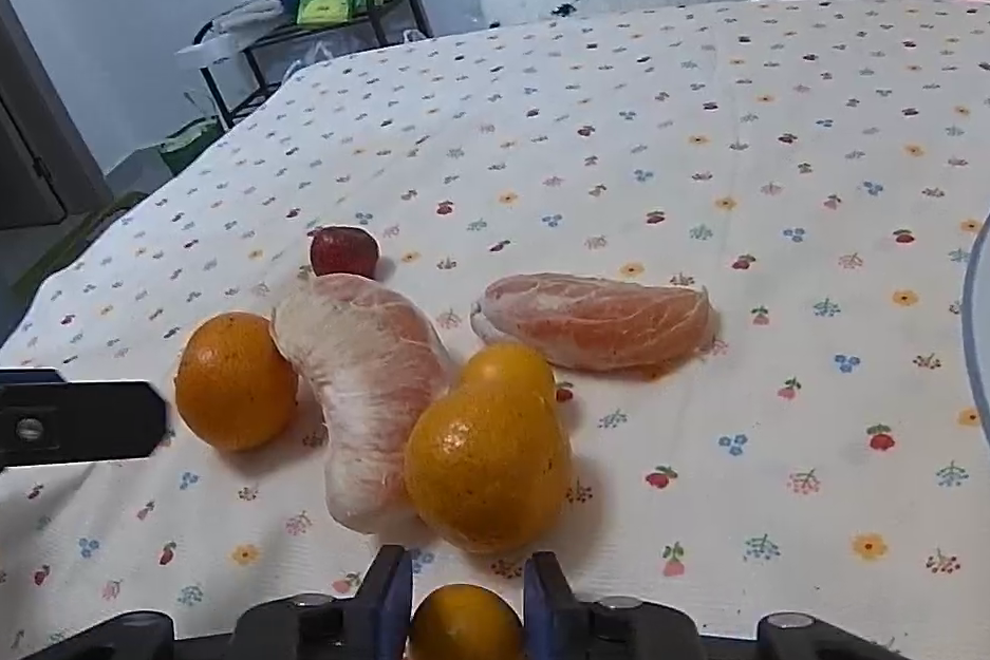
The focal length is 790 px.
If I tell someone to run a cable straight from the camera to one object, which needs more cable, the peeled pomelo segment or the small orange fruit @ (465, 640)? The peeled pomelo segment.
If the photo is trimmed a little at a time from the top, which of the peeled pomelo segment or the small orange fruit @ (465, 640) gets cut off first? The peeled pomelo segment.
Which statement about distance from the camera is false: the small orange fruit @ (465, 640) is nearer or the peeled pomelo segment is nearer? The peeled pomelo segment is nearer.
